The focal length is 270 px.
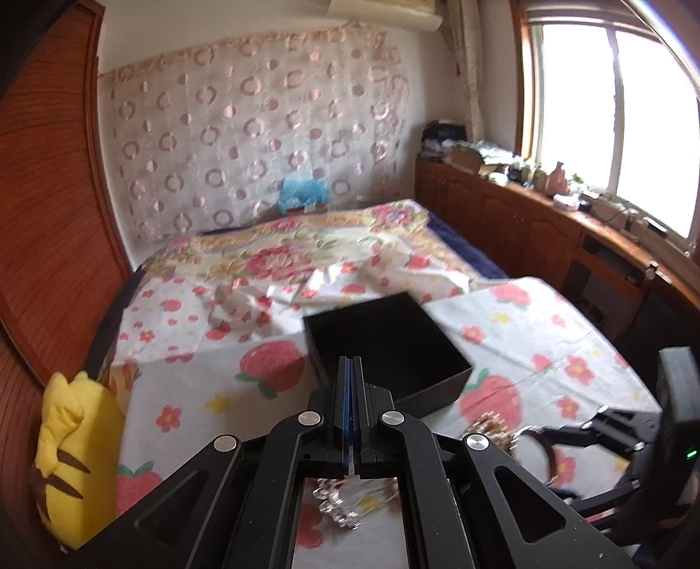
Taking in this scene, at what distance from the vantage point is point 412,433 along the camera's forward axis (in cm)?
6.7

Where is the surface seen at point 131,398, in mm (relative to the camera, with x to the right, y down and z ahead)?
(-271, 125, 234)

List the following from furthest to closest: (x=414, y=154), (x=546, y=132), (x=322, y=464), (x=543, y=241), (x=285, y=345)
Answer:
(x=414, y=154), (x=546, y=132), (x=543, y=241), (x=285, y=345), (x=322, y=464)

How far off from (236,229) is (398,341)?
125.3cm

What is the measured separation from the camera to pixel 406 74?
154.5 centimetres

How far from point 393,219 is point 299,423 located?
1343 millimetres

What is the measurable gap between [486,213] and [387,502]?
1.703 m

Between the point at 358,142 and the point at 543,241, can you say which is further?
the point at 358,142

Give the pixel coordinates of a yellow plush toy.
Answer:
(75, 447)

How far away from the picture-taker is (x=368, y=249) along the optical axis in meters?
1.095

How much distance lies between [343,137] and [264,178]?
65.6 cm

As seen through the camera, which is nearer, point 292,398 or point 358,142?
point 292,398

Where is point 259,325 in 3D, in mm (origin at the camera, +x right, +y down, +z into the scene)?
(-228, 70, 653)

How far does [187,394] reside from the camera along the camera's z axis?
25.3cm

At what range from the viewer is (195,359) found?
0.967 ft

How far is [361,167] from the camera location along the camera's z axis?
1.913 metres

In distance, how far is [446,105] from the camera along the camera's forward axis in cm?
177.3

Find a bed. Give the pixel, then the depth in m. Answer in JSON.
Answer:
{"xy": [285, 258], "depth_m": 1.054}

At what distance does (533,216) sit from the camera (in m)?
1.148
